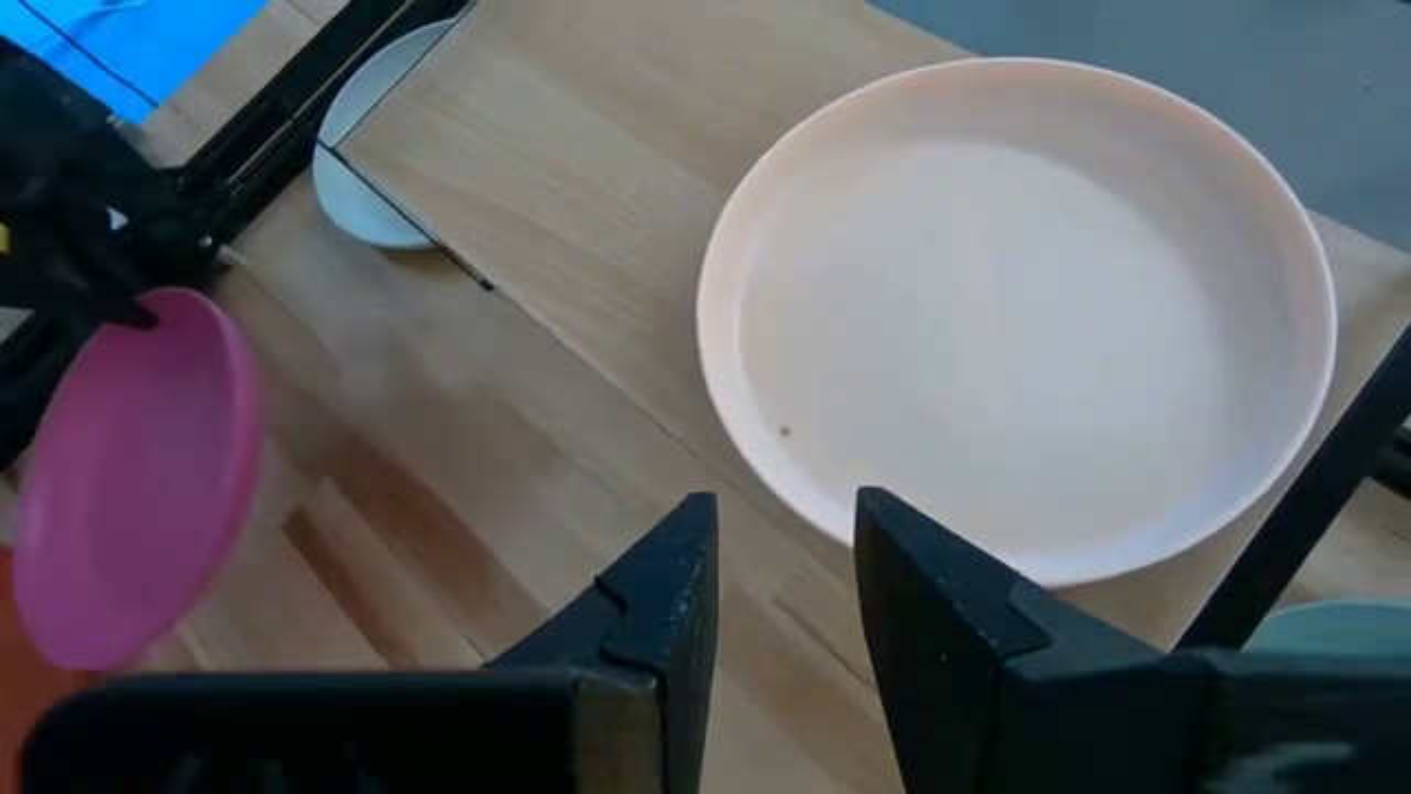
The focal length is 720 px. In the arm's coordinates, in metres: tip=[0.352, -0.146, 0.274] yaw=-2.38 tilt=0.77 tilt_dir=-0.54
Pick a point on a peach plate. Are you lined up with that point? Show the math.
Peach plate: at (1015, 312)
Going straight down, the gripper lands at: (852, 604)
Error right in the picture ≈ 0.063 m
Error up in the picture ≈ 0.097 m
Picture right, in the arm's axes = (cos(yaw), sin(yaw)) = (cos(-2.38), sin(-2.38)) = (-0.724, -0.690)
Picture up, in the arm's axes = (-sin(yaw), cos(yaw)) = (0.690, -0.724)
Move = error right * picture right + error up * picture up = 0.063 * (-0.724, -0.690) + 0.097 * (0.690, -0.724) = (0.021, -0.114) m
Goal = tip + move = (0.352, -0.146) + (0.021, -0.114) = (0.373, -0.260) m
Distance to move = sqrt(0.021^2 + (-0.114)^2) = 0.116 m
Lined up (within 0.02 m)? 0.116 >= 0.02, so no
